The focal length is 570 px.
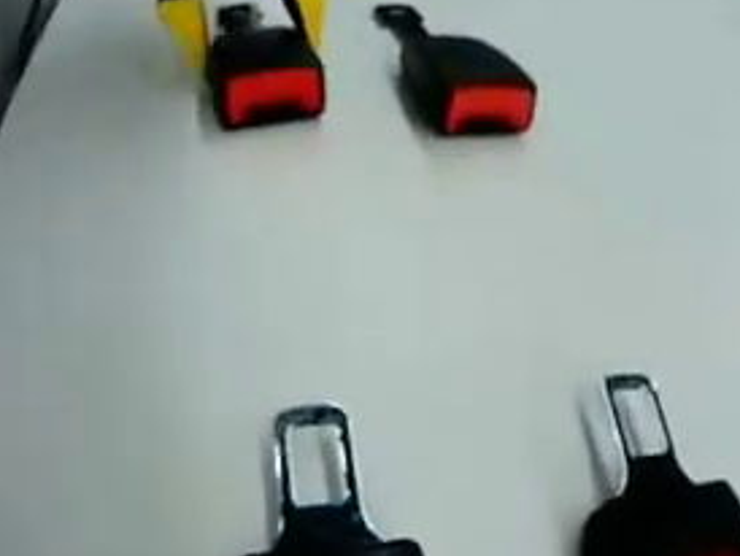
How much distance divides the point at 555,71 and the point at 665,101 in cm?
7.9

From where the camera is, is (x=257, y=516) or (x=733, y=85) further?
(x=733, y=85)

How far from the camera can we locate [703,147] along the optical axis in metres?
0.300

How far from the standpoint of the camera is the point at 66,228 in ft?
0.697

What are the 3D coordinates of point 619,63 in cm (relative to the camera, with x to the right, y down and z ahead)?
(17.4, -15.6, 35.4)

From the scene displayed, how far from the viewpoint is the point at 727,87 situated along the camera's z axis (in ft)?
1.221

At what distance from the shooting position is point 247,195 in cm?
22.8

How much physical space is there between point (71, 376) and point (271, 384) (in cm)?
6.8

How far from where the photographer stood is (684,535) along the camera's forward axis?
0.119 metres

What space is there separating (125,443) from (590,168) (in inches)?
9.25

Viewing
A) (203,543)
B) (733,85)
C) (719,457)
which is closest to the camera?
(203,543)

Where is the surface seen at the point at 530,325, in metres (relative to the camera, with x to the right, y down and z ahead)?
(0.057, 0.015, 0.197)

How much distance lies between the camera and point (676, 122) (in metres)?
0.312

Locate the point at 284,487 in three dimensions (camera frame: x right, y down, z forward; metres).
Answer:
(-0.022, 0.056, 0.144)

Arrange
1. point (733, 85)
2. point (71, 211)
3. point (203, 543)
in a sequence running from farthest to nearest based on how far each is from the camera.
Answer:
1. point (733, 85)
2. point (71, 211)
3. point (203, 543)

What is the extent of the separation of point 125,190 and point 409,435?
0.157m

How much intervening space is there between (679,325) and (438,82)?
5.74 inches

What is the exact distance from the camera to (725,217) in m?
0.257

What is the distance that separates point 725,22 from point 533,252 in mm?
526

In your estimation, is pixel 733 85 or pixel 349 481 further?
pixel 733 85

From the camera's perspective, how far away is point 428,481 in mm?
157

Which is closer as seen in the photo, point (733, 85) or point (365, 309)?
point (365, 309)

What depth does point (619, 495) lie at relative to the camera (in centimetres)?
14.3
